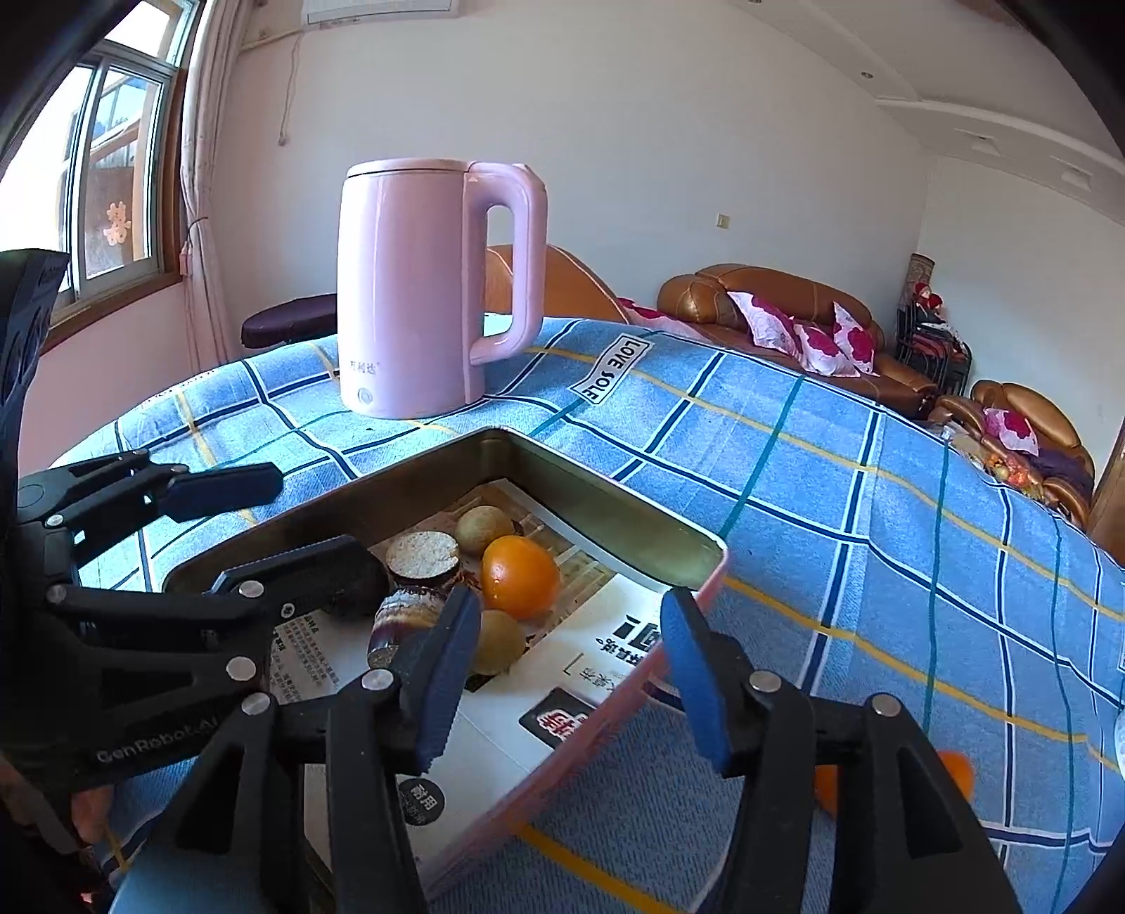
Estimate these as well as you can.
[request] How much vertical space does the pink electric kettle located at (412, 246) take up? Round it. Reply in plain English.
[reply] The pink electric kettle located at (412, 246) rises 20 centimetres from the table.
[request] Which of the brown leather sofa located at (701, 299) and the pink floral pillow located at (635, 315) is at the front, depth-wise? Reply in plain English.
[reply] Of the brown leather sofa located at (701, 299) and the pink floral pillow located at (635, 315), the camera is closer to the pink floral pillow.
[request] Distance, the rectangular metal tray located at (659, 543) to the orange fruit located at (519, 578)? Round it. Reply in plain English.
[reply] The actual distance between the rectangular metal tray located at (659, 543) and the orange fruit located at (519, 578) is close to 7 centimetres.
